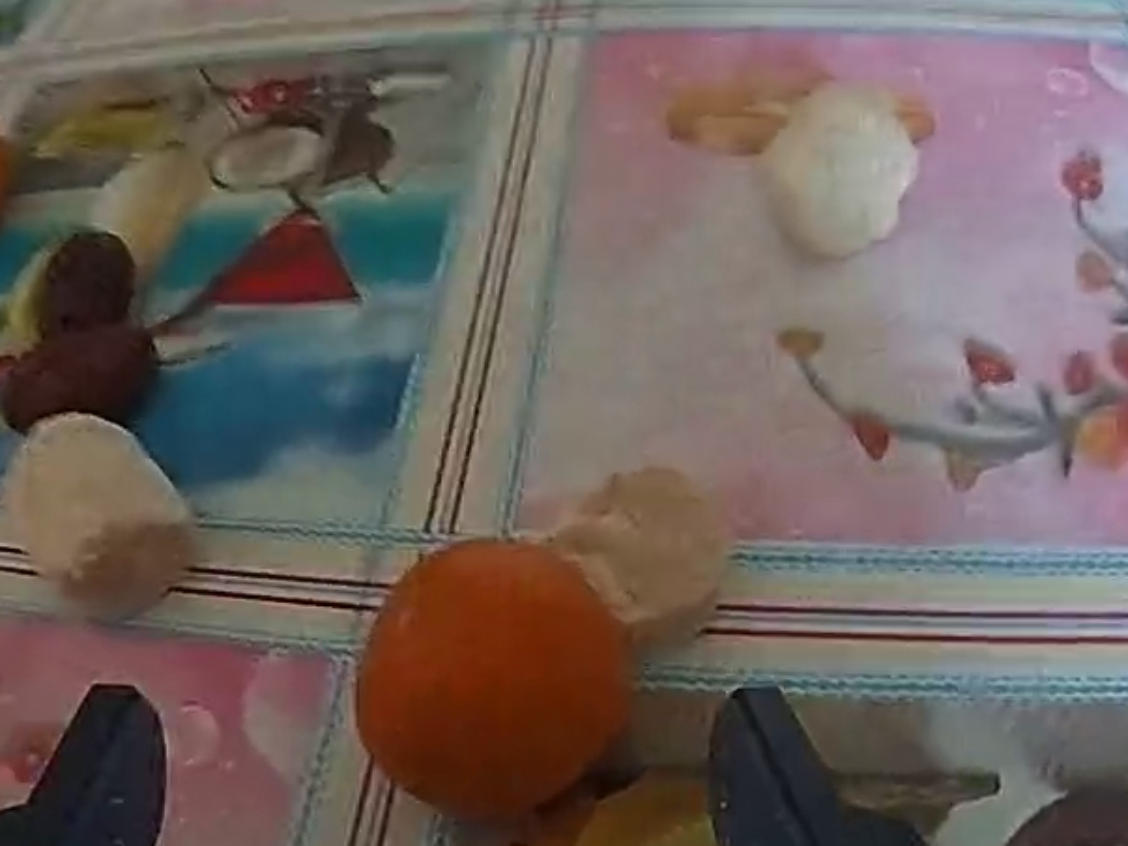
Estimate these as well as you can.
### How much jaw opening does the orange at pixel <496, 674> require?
The estimated width of the orange at pixel <496, 674> is 0.033 meters.

